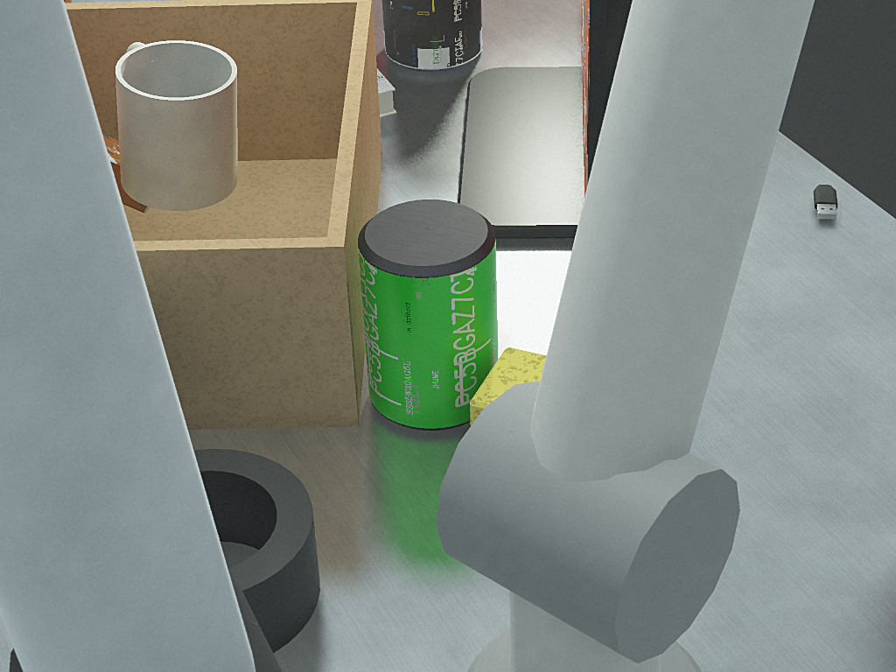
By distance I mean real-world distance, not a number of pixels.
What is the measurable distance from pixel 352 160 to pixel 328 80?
0.699ft

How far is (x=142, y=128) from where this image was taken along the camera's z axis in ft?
3.515

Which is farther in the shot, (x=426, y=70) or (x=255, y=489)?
(x=426, y=70)

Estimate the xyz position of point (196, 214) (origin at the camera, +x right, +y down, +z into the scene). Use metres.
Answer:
(-0.166, -0.080, 1.194)

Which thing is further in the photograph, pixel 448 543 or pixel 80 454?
pixel 448 543

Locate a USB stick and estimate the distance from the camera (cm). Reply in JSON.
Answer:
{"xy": [825, 202], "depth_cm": 117.2}

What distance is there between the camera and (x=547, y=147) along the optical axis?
1.235 m

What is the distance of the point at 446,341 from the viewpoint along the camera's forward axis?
96.7cm

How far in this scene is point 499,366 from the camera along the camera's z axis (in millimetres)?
986

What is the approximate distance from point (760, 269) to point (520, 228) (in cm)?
15.4

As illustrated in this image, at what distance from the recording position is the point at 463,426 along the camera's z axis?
39.72 inches

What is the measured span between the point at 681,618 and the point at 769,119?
0.682ft

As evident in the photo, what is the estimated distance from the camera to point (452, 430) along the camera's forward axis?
1006 millimetres

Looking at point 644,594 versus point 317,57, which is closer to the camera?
point 644,594

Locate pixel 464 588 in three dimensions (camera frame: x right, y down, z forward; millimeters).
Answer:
(8, 126, 905)

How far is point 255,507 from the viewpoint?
914mm

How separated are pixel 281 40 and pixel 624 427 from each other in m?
0.582

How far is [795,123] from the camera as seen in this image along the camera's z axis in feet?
4.991
